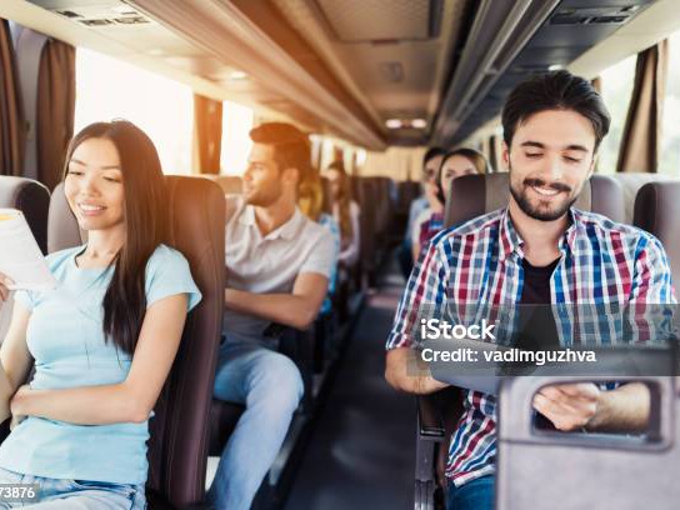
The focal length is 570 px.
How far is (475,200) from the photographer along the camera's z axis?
1.93 m

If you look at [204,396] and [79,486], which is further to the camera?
[204,396]

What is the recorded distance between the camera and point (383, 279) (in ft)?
28.7

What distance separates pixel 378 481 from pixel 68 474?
188 centimetres

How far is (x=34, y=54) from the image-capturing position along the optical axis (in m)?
3.06

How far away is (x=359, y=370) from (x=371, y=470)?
162 centimetres

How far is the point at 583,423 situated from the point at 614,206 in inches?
46.5

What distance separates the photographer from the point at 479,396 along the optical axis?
5.27 feet

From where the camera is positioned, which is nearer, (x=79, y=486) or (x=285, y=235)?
(x=79, y=486)

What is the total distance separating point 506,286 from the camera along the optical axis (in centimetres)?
158

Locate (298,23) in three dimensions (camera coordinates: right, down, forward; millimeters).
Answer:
(-431, -2384, 5850)

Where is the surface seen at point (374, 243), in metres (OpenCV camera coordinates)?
(0.46, -0.16, 7.58)

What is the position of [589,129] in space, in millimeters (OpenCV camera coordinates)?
(659, -332, 1506)

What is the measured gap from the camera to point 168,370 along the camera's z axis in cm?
144

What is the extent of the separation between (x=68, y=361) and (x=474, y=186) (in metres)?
1.35

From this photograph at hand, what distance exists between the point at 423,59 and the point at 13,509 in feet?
23.4

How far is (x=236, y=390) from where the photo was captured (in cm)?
225

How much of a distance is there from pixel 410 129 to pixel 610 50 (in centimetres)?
1263

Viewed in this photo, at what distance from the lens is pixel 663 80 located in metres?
3.65

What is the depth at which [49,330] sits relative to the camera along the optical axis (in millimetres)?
1395

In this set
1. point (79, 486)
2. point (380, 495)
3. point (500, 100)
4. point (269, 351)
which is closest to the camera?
point (79, 486)

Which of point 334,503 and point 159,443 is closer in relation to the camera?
point 159,443

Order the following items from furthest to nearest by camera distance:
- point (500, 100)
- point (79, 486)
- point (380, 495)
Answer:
point (500, 100) → point (380, 495) → point (79, 486)
